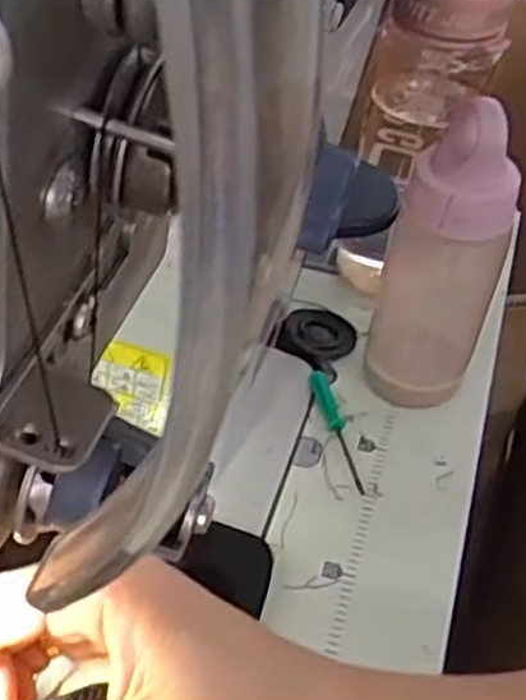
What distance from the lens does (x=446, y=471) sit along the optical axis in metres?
0.558

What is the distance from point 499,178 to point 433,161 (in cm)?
3.8

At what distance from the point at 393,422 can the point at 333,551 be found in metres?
0.112

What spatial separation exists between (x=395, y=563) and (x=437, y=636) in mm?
50

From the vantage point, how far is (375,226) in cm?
39.1

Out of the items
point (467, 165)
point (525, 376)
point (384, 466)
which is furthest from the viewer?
point (525, 376)

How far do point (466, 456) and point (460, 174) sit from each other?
0.181 metres

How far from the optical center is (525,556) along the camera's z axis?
3.113 feet

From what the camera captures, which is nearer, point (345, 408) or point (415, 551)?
point (415, 551)

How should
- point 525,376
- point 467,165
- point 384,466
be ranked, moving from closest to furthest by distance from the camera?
point 467,165
point 384,466
point 525,376

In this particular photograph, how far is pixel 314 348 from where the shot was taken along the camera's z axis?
0.625 meters

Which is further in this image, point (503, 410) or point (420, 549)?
point (503, 410)

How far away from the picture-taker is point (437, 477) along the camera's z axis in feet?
1.823

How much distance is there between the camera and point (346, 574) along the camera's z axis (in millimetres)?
500

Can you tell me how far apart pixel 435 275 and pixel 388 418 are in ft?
0.318

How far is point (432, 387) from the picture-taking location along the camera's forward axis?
58.2cm

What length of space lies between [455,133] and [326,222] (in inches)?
5.94

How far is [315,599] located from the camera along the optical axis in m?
0.487

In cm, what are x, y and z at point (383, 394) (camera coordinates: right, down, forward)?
(8.0, 3.0, 59.2)

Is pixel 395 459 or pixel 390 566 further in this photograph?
pixel 395 459

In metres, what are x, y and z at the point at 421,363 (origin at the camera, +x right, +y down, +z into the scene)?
(0.104, 0.009, 0.586)

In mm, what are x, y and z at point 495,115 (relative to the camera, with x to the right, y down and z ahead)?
(124, -124, 488)

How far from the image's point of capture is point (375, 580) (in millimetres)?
499
